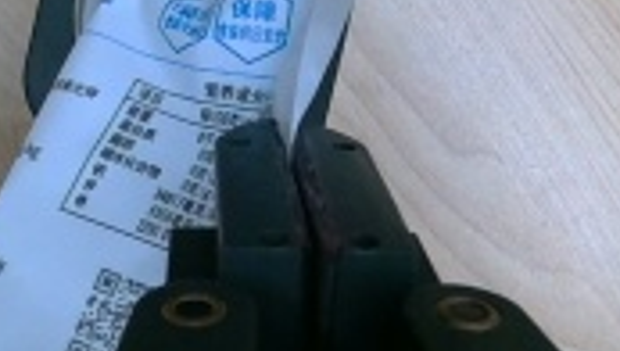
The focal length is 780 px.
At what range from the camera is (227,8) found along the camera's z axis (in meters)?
0.131

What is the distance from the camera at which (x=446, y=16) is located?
0.277 meters

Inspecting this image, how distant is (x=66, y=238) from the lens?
124mm

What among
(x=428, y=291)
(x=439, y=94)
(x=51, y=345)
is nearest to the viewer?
(x=428, y=291)

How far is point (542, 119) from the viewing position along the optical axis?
28.5 centimetres

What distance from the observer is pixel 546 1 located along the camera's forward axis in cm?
28.3

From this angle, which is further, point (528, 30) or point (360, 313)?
point (528, 30)

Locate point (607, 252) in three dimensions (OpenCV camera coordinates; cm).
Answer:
(10.5, 2.7, 29.2)

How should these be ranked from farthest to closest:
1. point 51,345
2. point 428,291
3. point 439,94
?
point 439,94, point 51,345, point 428,291

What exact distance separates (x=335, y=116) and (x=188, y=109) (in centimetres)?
14.2

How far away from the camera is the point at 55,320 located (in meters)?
0.117

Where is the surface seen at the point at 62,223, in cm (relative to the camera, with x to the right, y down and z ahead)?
(-4.1, 0.8, 12.5)

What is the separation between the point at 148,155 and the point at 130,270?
0.021 meters

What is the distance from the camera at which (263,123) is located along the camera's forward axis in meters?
0.125

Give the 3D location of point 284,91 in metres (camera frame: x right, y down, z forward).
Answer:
(-0.004, -0.014, 0.126)

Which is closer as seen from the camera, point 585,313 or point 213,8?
point 213,8

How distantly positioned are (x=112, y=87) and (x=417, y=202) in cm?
16.3

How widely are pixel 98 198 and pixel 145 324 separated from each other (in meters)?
0.060

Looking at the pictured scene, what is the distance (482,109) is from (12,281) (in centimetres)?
19.8

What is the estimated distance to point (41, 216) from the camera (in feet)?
0.411

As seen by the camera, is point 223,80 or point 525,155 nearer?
point 223,80

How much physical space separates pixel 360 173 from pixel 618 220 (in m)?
0.217

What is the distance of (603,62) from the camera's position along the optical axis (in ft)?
0.945
